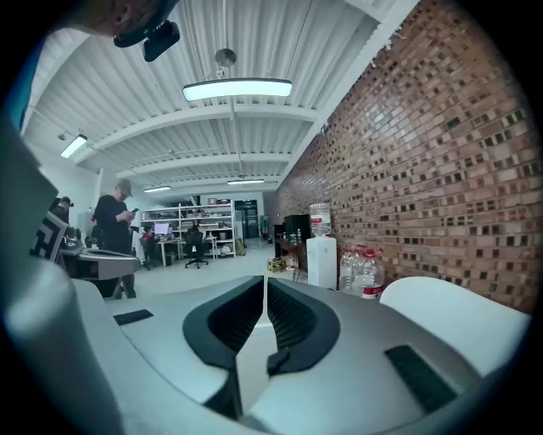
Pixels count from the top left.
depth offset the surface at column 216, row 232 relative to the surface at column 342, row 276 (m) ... 3.3
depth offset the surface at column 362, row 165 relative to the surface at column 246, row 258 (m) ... -3.0
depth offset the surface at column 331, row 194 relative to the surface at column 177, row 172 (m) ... -2.0
